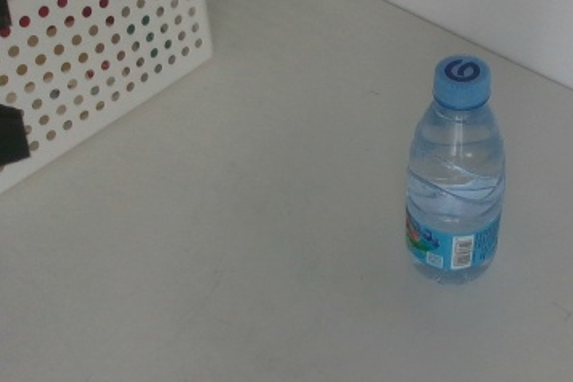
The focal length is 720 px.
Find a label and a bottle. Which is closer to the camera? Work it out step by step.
Label: at (450, 251), depth ~ 47.8 cm
Bottle: at (456, 158), depth ~ 43.1 cm
Comparison: 43.1 < 47.8
Closer: bottle
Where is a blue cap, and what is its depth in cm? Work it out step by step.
Location: (461, 71)
Edges: (434, 82), (490, 82)
Size in the image = 490 - 434 = 56 px
Real size ~ 3.1 cm
Distance from the camera = focal length * real size / size in the image = 720 * 3.1 / 56 = 39.9 cm
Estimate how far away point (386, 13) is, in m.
0.740
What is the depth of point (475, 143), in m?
0.428
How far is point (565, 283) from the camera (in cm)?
52.0
